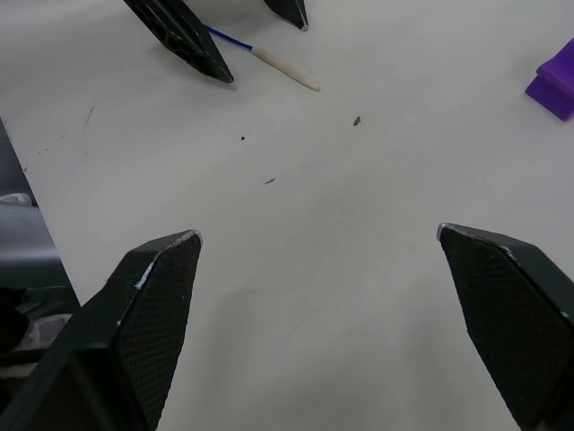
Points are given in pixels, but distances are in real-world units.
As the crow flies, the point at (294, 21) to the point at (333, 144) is 10.8 cm.
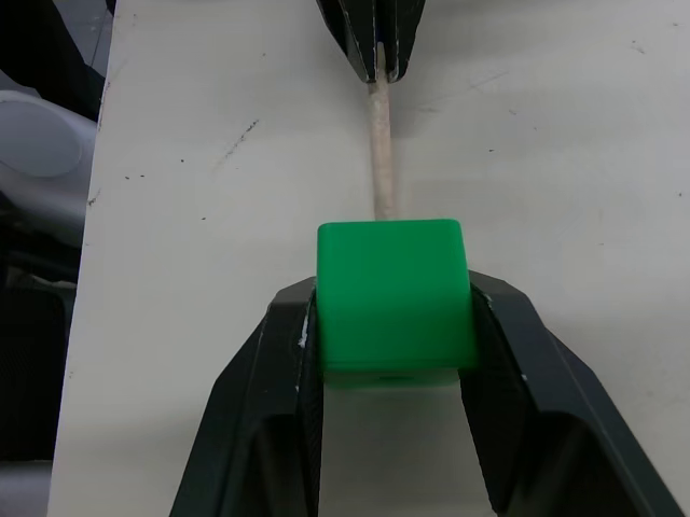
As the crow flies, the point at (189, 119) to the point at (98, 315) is 6.3 cm.
